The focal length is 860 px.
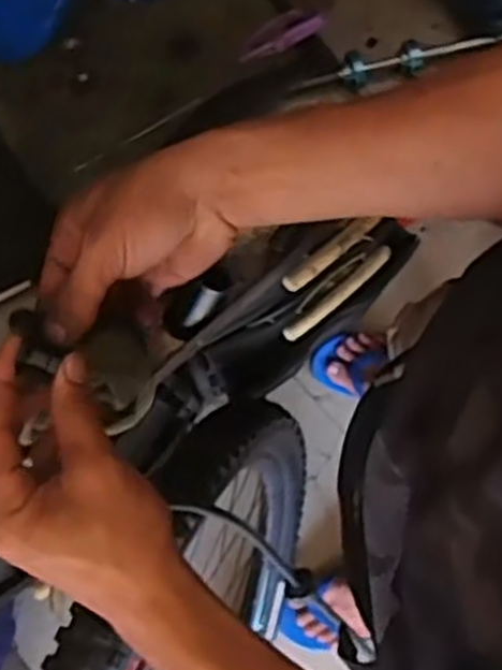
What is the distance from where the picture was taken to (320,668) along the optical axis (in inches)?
53.61

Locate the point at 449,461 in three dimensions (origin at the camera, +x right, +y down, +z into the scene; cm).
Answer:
(9.8, 6.1, 44.2)

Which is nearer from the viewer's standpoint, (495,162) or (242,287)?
(495,162)

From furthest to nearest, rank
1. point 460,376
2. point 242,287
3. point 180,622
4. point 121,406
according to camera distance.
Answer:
point 242,287
point 121,406
point 460,376
point 180,622

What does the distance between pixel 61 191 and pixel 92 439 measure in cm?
22.2

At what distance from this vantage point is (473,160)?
0.419 metres

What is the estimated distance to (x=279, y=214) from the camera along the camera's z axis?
1.487 ft

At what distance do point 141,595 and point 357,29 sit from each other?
1.396 ft

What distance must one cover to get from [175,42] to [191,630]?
0.396m

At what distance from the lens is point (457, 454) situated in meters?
0.436

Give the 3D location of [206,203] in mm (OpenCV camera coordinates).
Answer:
(-23, -69, 442)

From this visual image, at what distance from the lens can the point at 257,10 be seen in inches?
24.13

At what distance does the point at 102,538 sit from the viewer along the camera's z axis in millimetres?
404

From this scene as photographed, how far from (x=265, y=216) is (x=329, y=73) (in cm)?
18.3

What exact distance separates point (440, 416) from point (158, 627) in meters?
0.185

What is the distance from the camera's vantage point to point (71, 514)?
404 millimetres

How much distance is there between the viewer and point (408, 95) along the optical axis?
0.431m

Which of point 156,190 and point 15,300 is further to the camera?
point 15,300

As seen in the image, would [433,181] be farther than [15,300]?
No

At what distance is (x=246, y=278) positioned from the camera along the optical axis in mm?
572

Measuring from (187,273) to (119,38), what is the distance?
8.31 inches

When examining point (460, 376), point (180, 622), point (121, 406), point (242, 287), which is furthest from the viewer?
point (242, 287)

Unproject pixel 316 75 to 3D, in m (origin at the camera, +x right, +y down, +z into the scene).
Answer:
(0.046, -0.181, 0.585)
